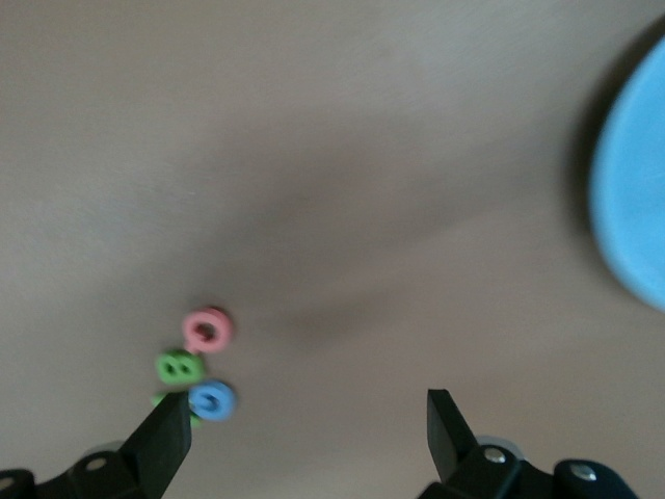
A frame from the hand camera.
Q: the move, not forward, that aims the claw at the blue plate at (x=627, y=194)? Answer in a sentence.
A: Correction is 7 inches right and 3 inches up.
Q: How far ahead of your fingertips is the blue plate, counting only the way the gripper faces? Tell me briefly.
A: 3 inches along the approach axis.
